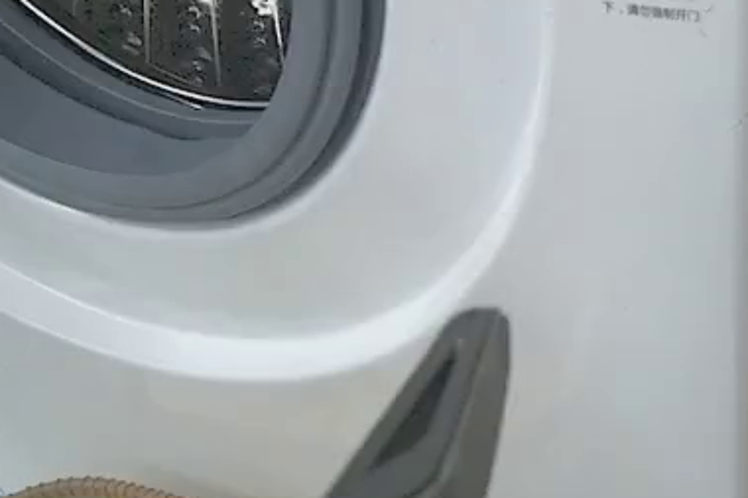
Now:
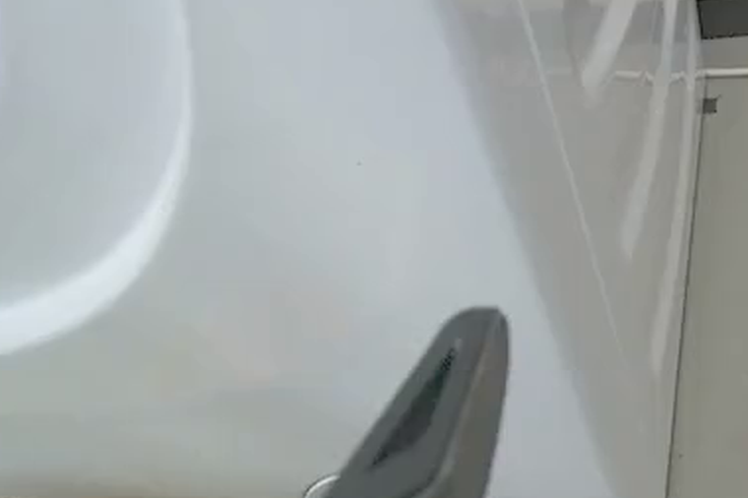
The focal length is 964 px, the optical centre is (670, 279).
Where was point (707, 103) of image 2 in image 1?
out of view
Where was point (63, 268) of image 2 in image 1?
[325, 323]
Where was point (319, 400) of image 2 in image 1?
[504, 483]
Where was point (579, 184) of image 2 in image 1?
out of view
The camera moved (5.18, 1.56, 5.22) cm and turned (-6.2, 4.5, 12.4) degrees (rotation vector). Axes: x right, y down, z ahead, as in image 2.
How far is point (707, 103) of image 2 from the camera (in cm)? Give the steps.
In image 1: out of view, so can't triangulate
Estimated depth ≈ 83.7 cm
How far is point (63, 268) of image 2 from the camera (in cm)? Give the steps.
In image 1: (325, 323)
Lens distortion: small
Corrected for the turn = (325, 323) rotated by (6.2, -4.5, -12.4) degrees = (246, 303)
Parallax in x = 246 - 63 = 183 px
Pixels from centre = 246 - 670 = -424 px
Depth = (focal length × move right - pixels from centre × move ahead) / parallax = (964 × 5.18 - (-424) × 5.22) / 183 = (4993.52 - (-2213.28)) / 183 = 7206.8 / 183 = 39.4 cm
